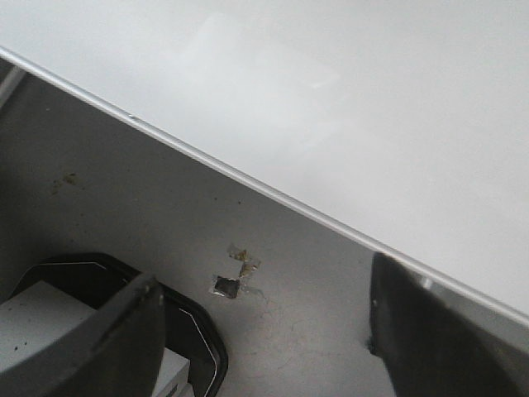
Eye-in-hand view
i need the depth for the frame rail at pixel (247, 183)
0.476 m from the camera.
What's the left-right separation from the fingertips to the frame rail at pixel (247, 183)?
Looks like 0.023 m to the left.
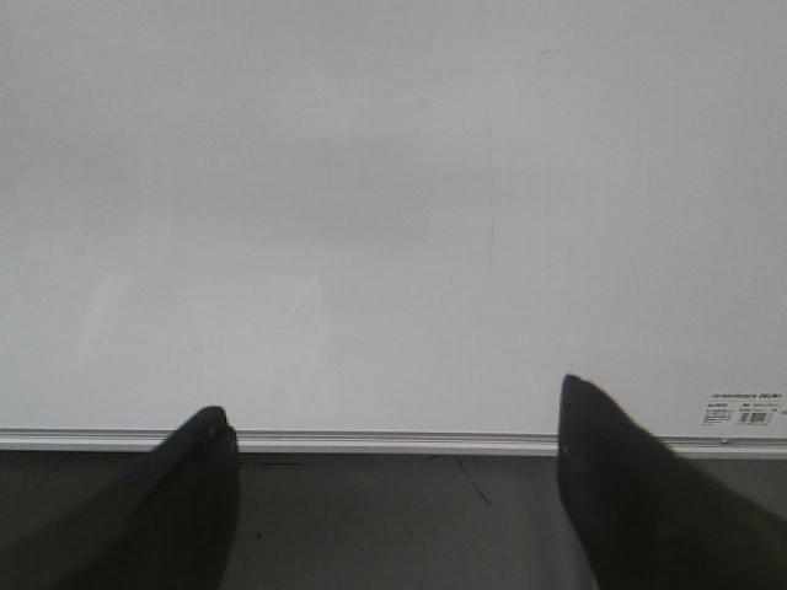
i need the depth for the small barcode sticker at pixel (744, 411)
0.404 m from the camera.
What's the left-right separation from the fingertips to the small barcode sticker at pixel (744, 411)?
Looks like 0.230 m to the right.
